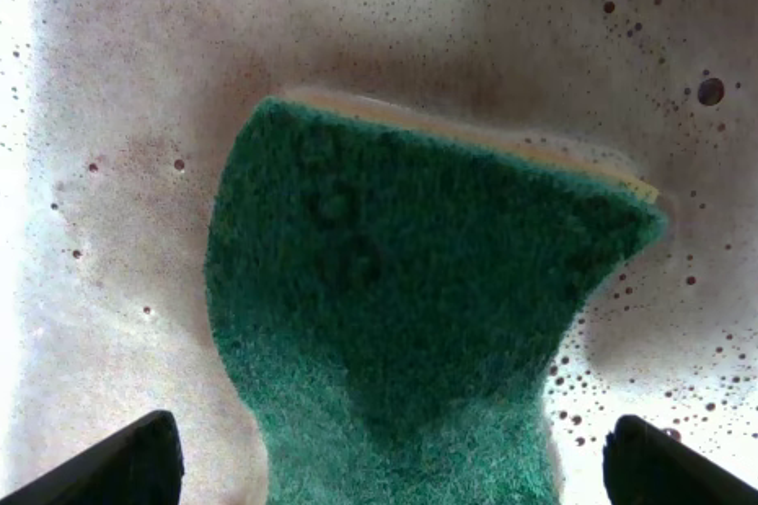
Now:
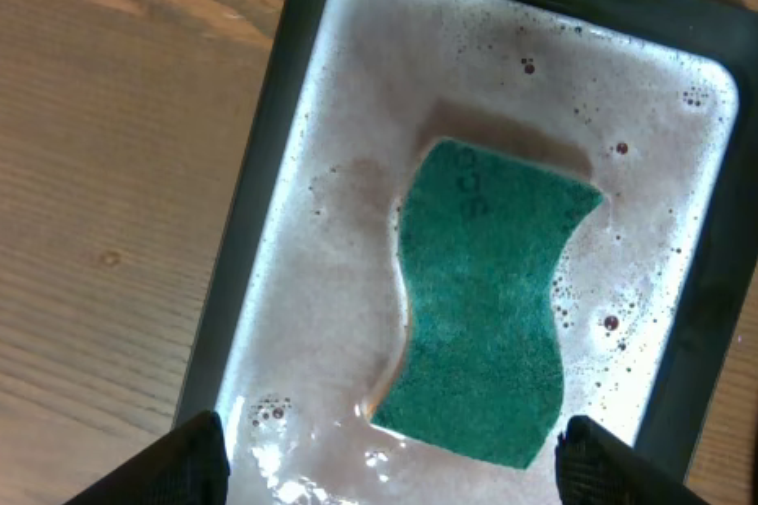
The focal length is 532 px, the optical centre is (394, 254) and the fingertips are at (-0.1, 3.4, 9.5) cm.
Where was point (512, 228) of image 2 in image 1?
[443, 307]
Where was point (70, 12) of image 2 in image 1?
out of view
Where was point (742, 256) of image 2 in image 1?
out of view
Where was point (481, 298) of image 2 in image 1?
[382, 455]
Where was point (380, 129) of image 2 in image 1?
[174, 71]
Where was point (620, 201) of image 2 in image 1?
[698, 208]
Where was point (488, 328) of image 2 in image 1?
out of view
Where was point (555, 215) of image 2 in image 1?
[545, 268]
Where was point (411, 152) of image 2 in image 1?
[236, 119]
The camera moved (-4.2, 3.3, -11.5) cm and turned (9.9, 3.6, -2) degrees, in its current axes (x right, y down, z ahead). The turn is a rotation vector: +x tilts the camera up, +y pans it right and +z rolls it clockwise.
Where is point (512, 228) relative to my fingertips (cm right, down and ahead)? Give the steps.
In image 1: (443, 307)
Lens distortion: small
With the camera's turn undone = (443, 307) rotated by (-9.9, -3.6, 2) degrees = (407, 403)
Disparity in y = 403 - 228 = 175 px
Pixels from centre = 403 - 254 = 149 px
Depth = (focal length * move down - pixels from centre * move ahead) / disparity = (532 * 3.3 - 149 * (-11.5)) / 175 = (1755.6 - (-1713.5)) / 175 = 3469.1 / 175 = 19.8 cm
Right of the camera = (x - centre x) * depth / focal length = (512 - 394) * 19.8 / 532 = 4.4 cm
Down from the camera = (y - centre y) * depth / focal length = (228 - 254) * 19.8 / 532 = -1.0 cm
Offset = (right, down, depth) - fingertips = (4.4, -1.0, 19.8) - (-0.1, 3.4, 9.5) = (4.5, -4.4, 10.3) cm
Would closing now pinch that exact spot? no
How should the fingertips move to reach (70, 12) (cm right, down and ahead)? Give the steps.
In image 1: out of view, so can't triangulate
Estimated depth ~ 21.8 cm
Right of the camera ~ -13.5 cm
Down from the camera ~ -10.1 cm
Offset = (right, down, depth) - fingertips = (-13.5, -10.1, 21.8) - (-0.1, 3.4, 9.5) = (-13.4, -13.5, 12.3) cm
Would closing now pinch that exact spot? no
